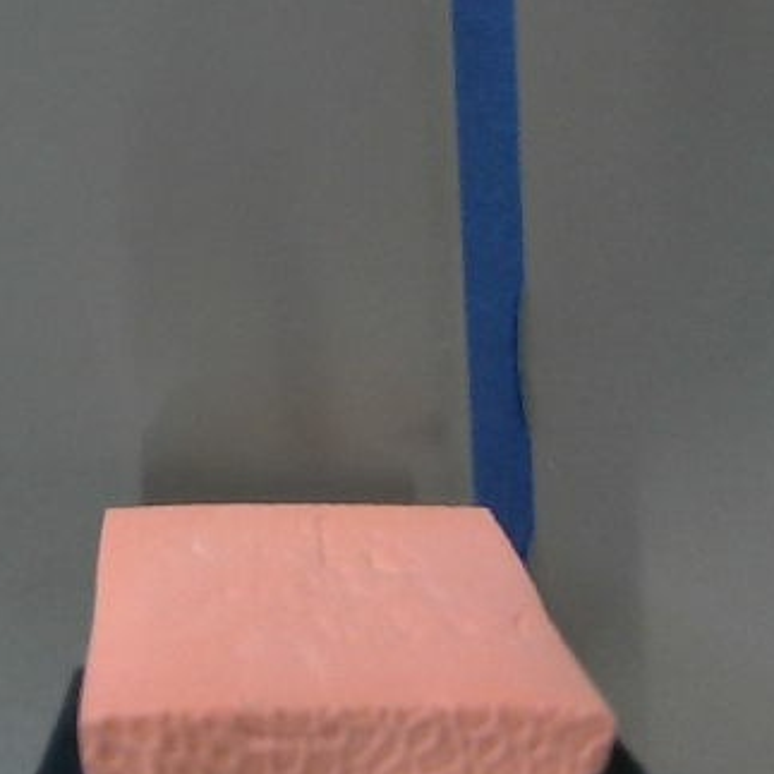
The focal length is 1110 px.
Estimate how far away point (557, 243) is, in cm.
17.6
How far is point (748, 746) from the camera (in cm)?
18.7
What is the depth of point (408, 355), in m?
0.18
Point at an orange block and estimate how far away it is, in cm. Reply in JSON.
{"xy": [339, 700], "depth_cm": 11.7}
